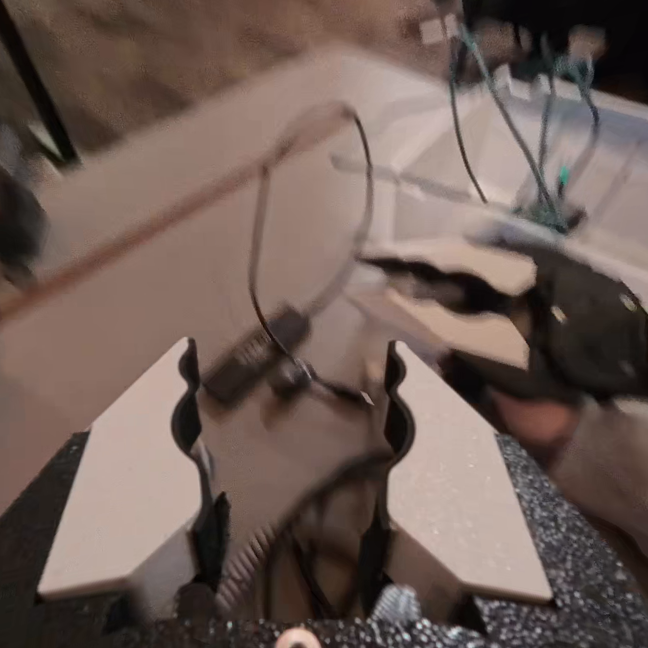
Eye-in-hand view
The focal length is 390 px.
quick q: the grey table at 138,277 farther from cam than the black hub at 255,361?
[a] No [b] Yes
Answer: b
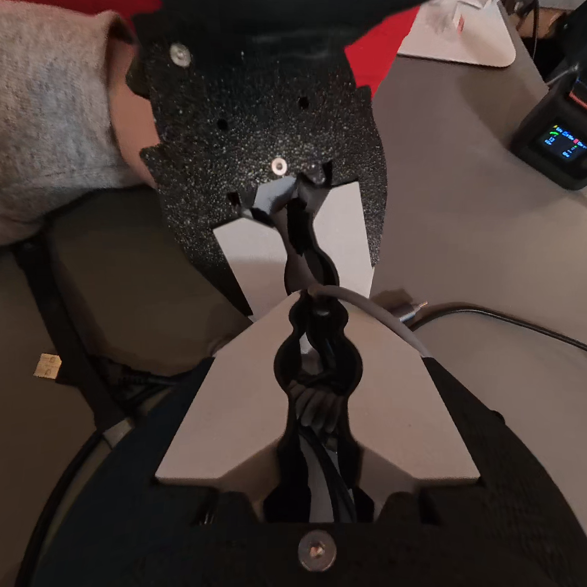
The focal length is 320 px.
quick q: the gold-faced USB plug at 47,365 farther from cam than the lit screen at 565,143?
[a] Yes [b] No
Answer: b
